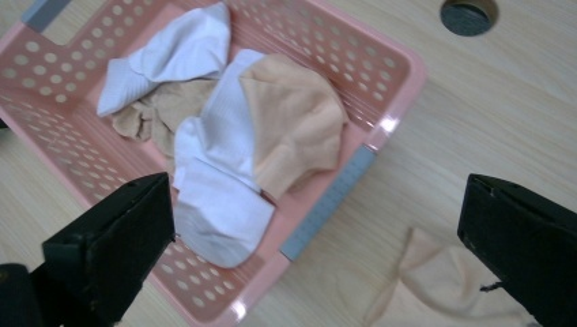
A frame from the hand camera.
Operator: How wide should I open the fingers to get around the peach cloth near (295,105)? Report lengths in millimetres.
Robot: Probably around 77 millimetres.
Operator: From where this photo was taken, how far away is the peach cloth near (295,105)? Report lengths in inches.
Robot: It's about 9 inches away.
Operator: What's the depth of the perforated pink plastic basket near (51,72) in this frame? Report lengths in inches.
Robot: I'd say 11 inches.
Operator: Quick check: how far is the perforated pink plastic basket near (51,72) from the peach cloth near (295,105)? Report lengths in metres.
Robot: That's roughly 0.24 metres.
